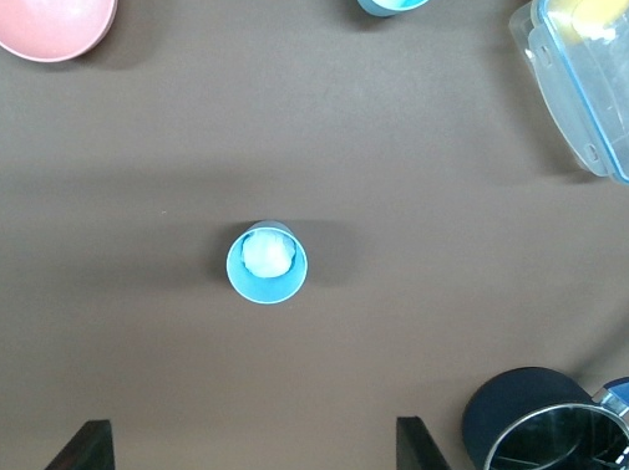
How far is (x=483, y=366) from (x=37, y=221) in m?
0.54

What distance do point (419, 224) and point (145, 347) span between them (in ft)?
1.13

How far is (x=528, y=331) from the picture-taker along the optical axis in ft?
1.88

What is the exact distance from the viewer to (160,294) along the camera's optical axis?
536 mm

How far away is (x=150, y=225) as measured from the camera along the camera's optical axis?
517 mm

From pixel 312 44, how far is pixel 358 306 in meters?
0.28

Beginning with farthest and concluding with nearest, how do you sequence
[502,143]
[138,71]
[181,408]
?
[181,408] → [502,143] → [138,71]

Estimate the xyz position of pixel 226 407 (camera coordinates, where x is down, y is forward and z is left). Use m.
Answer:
(0.211, 0.576, 0.108)

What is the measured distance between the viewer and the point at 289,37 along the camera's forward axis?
0.48m

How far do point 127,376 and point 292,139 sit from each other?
1.112 feet

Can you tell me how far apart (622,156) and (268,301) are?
1.199 feet

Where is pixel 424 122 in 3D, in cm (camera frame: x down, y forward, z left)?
(-11.6, 50.8, -11.2)

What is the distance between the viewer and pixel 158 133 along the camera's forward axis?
1.622ft

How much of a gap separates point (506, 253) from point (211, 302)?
0.34m

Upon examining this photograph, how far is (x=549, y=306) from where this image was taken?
1.856 feet

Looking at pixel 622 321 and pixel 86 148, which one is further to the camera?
pixel 622 321

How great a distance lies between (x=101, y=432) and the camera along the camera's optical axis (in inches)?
5.40

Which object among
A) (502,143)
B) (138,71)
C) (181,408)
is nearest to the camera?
(138,71)

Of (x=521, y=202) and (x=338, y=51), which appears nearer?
(x=338, y=51)

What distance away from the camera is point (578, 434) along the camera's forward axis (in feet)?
1.86

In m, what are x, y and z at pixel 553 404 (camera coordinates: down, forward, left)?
(0.179, 0.513, -0.252)

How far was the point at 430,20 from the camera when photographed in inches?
19.08

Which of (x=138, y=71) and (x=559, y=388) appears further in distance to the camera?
(x=559, y=388)
